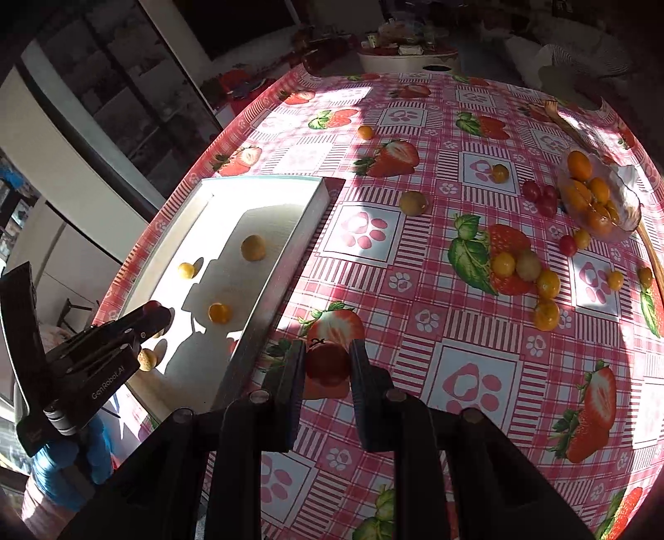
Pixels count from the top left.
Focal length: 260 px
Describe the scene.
A black gripper holds a small, round, reddish object above a table with a red and white patterned cloth. A shallow white tray on the left holds several small round items, and more are scattered on the right near a clear bowl. Another gripper reaches in from the left, and the dim background shows more of the room.
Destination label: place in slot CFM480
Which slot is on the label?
The label says slot CFM480.
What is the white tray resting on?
The patterned tablecloth
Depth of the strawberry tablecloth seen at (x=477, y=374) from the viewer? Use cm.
Roughly 15.4 centimeters
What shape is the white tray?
Rectangular
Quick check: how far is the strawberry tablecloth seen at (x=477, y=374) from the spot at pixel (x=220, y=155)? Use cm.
Roughly 46.2 centimeters
